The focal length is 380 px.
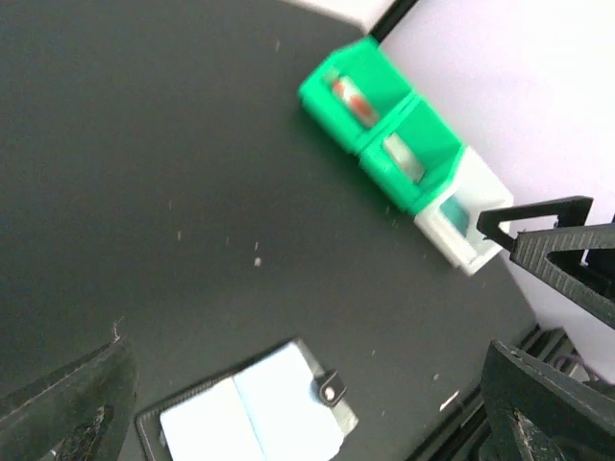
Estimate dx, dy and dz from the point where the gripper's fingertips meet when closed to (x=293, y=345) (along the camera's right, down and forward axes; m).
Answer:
(-0.014, 0.070, 0.248)

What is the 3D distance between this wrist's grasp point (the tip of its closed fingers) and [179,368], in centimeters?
22.8

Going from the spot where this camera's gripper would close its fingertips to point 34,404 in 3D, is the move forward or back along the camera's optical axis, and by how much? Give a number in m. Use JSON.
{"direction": "back", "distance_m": 0.035}

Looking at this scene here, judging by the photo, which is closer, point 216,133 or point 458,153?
point 216,133

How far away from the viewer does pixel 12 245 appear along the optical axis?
26.3 centimetres

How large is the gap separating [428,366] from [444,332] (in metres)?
0.064

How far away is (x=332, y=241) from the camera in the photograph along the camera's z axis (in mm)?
449

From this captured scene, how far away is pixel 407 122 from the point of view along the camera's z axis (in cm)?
63.7

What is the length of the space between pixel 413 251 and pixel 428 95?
43.4cm

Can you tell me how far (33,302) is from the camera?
0.834 feet

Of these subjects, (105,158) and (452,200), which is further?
(452,200)

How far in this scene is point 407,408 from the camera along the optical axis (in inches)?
15.60

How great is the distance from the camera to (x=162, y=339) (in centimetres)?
29.0

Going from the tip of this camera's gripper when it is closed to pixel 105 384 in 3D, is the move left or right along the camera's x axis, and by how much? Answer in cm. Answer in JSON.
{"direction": "left", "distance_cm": 4.4}

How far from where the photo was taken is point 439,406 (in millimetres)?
423

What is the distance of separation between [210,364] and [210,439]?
0.181 feet

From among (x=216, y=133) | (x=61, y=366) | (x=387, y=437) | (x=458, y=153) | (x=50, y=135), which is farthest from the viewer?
(x=458, y=153)

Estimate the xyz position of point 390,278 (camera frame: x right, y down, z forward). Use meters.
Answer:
(0.105, 0.057, 0.478)

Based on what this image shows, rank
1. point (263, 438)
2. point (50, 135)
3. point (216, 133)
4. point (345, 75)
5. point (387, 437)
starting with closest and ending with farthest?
point (263, 438) → point (50, 135) → point (387, 437) → point (216, 133) → point (345, 75)

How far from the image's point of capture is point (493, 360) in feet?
0.293

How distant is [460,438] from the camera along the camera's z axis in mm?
417

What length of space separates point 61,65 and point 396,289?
1.418 ft

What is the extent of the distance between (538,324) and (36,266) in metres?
0.745

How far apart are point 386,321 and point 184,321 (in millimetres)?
236

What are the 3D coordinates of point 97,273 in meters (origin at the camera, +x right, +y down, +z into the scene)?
(-0.161, 0.031, 0.286)

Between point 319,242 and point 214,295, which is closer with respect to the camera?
point 214,295

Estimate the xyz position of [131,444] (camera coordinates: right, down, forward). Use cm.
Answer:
(-11.8, 14.2, 24.9)
